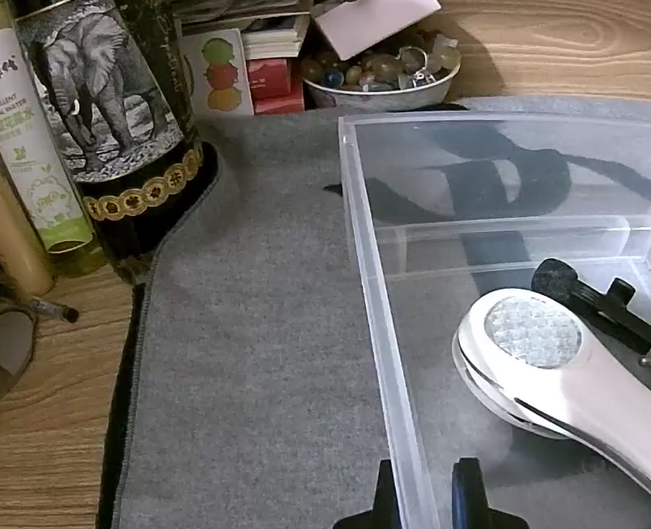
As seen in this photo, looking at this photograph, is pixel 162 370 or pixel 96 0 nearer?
pixel 96 0

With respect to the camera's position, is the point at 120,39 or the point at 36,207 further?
the point at 36,207

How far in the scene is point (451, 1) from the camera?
1.137 feet

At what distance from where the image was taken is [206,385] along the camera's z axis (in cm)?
20.4

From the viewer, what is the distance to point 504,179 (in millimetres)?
207

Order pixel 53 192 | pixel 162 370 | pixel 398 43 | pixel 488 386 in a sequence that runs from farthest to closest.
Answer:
pixel 398 43 → pixel 53 192 → pixel 162 370 → pixel 488 386

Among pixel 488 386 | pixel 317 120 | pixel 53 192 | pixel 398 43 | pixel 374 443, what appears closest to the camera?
pixel 488 386

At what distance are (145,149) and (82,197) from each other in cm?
4.2

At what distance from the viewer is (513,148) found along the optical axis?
0.641ft

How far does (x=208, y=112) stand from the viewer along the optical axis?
0.286 meters

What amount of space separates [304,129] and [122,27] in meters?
0.135

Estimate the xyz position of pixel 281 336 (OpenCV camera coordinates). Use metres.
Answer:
(-0.020, 0.031, 0.217)

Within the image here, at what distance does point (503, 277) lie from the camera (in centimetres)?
22.4

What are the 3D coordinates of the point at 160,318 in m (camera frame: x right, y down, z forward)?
(-0.077, 0.022, 0.223)

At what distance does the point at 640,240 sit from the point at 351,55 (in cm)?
20.4

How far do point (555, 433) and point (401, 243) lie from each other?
0.364 feet

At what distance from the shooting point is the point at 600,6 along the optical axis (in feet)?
1.111

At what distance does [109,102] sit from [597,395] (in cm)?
21.8

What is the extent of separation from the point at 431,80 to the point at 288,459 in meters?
0.241

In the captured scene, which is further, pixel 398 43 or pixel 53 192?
pixel 398 43

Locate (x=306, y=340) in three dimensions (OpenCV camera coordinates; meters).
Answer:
(-0.008, 0.032, 0.213)

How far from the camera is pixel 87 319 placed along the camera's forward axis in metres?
0.256

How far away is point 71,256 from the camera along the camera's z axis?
27.5 centimetres
